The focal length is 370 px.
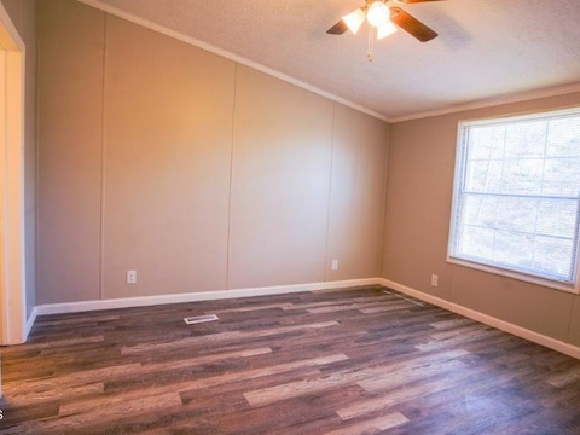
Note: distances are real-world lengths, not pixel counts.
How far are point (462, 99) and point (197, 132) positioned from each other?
2858 mm

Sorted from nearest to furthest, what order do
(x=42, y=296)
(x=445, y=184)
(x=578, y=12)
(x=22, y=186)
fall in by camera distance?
1. (x=578, y=12)
2. (x=22, y=186)
3. (x=42, y=296)
4. (x=445, y=184)

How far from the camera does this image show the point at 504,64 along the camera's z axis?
9.80 feet

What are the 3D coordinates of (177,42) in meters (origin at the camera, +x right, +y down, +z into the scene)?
(-1.15, -1.78, 3.75)

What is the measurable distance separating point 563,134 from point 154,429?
389cm

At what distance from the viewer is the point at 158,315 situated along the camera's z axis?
358cm

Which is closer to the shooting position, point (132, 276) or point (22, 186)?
point (22, 186)

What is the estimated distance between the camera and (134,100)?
3.62m

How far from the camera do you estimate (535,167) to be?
135 inches

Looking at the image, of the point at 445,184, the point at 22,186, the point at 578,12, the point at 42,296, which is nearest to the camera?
the point at 578,12

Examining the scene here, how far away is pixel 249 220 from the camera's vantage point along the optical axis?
4284 millimetres

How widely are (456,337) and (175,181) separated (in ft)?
10.4

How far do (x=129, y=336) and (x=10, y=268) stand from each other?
1021 mm

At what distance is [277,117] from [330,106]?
2.58 ft

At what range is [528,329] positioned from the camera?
3.46 m

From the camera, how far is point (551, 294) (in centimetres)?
330

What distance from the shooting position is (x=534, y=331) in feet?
11.2

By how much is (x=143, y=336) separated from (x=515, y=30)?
12.0ft

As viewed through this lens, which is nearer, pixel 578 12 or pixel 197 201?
pixel 578 12

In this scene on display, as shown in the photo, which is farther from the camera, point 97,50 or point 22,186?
point 97,50

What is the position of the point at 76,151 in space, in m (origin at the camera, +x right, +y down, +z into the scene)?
(-1.98, -0.61, 3.44)

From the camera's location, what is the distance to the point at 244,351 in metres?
2.93

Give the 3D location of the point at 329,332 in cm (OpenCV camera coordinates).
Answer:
(36, 107, 340)
